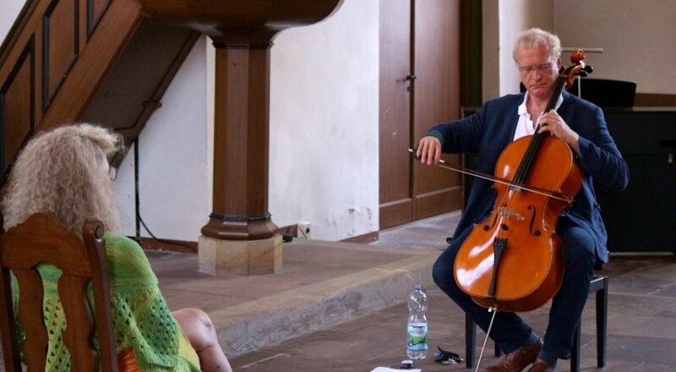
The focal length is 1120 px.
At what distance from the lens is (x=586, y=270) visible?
12.4 ft

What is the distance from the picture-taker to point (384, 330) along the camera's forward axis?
508 centimetres

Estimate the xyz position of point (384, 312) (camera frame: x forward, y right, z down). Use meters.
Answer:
(5.46, 0.23, 0.62)

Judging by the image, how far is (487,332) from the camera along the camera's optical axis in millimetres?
3998

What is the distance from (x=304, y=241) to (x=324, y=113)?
3.13 feet

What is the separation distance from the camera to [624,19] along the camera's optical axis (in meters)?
10.7

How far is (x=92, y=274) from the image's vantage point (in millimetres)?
2381

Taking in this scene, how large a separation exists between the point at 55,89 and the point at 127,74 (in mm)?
492

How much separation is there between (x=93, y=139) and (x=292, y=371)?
2.01m

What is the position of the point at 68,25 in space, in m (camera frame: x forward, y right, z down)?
(5.57, -1.35, -0.80)

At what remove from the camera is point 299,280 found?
5.45 meters

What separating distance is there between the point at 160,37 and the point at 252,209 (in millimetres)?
1091

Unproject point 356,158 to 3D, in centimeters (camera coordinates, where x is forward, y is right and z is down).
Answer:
(750, 12, -18)

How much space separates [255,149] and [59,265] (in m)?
3.17

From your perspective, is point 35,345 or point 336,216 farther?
point 336,216

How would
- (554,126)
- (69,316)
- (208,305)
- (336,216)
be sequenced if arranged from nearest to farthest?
1. (69,316)
2. (554,126)
3. (208,305)
4. (336,216)

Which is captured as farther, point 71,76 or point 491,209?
point 71,76

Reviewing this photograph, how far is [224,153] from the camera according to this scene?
18.3ft

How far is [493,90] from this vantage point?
954 centimetres

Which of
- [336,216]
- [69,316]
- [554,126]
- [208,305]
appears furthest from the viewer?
[336,216]

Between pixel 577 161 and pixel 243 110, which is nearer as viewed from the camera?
pixel 577 161

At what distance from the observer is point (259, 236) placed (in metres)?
5.60

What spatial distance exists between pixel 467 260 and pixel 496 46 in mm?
5947
